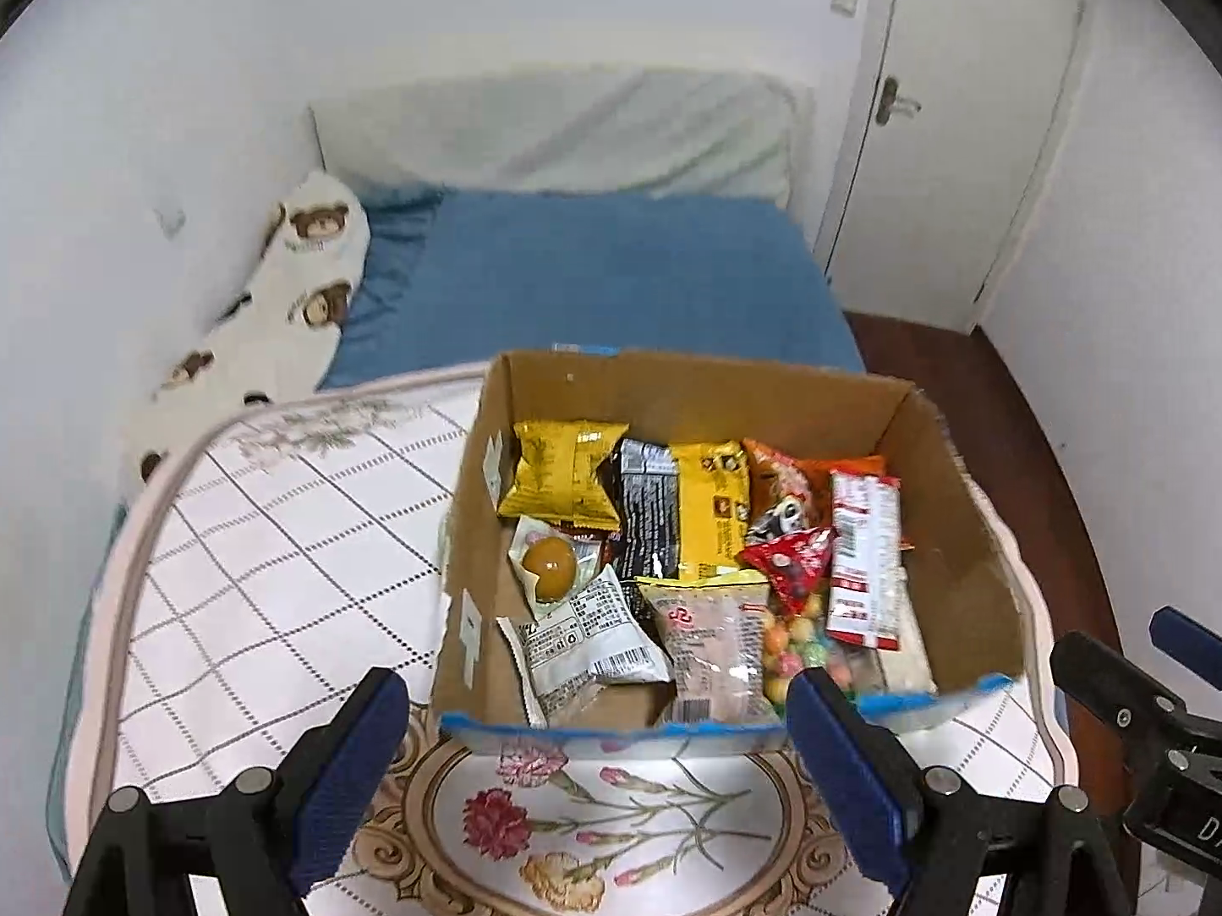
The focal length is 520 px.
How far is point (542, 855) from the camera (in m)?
0.262
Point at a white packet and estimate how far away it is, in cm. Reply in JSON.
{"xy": [588, 644], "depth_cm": 28.7}
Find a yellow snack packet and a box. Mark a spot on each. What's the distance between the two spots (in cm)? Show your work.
Yellow snack packet: at (555, 484), depth ≈ 34.0 cm
Box: at (667, 396), depth ≈ 36.6 cm
Gap across the image ≈ 10.2 cm
Depth gap = 36.6 − 34.0 = 2.6 cm
Distance = √(gap across the image² + depth gap²) = √(10.2² + 2.6²) = 10.5 cm
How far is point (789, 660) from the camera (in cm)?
30.0
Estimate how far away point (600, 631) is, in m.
0.289
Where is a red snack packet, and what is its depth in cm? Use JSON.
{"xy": [794, 560], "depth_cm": 30.8}
